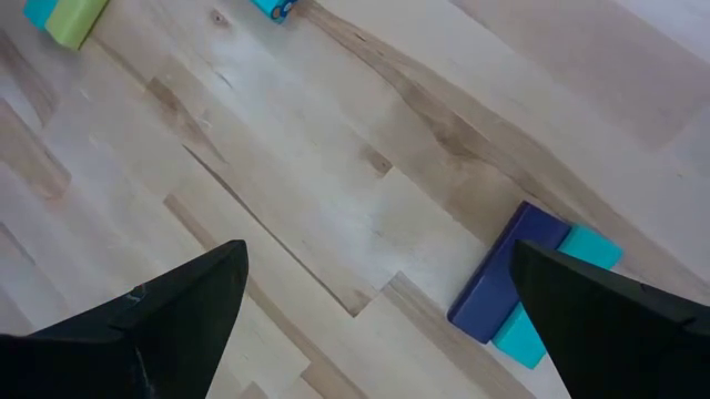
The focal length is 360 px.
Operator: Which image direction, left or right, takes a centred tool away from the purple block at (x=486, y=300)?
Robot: left
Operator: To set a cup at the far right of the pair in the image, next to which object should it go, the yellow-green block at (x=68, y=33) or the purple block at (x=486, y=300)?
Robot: the purple block
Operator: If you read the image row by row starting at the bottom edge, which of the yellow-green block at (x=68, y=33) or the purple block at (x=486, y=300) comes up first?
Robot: the purple block
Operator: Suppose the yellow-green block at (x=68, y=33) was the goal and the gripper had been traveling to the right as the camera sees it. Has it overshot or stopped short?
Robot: overshot
